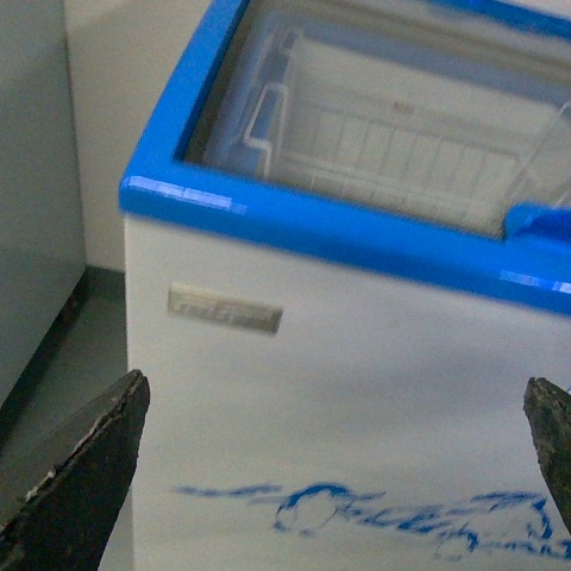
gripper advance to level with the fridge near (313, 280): 16.6 centimetres
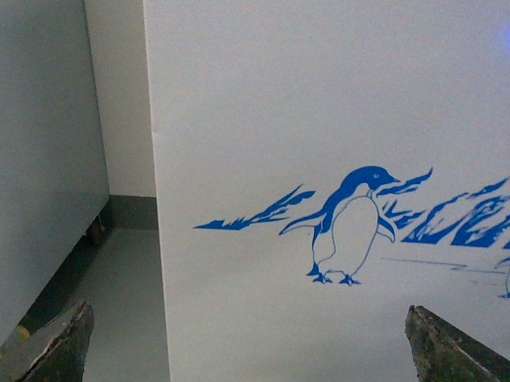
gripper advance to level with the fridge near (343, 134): 23.1 centimetres
